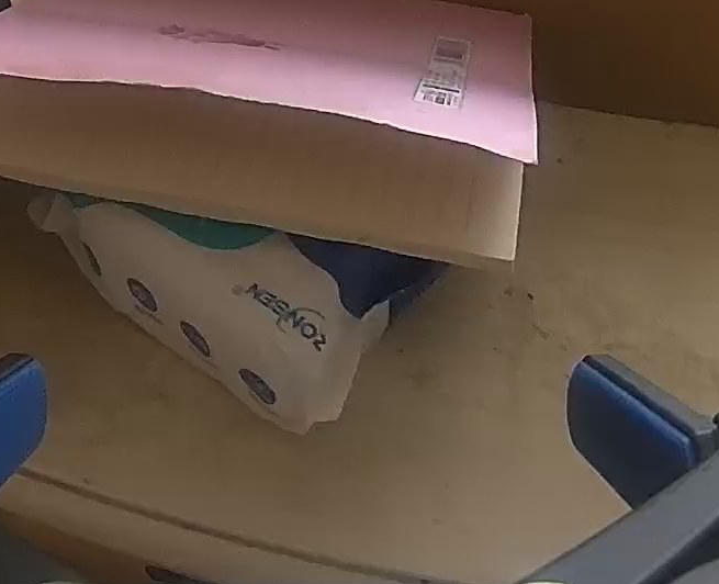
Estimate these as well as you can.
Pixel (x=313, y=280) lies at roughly 0.236 m from the camera.
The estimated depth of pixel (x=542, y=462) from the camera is 0.250 m.
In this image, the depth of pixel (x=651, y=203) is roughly 0.313 m.
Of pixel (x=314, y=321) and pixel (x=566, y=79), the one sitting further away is pixel (x=566, y=79).
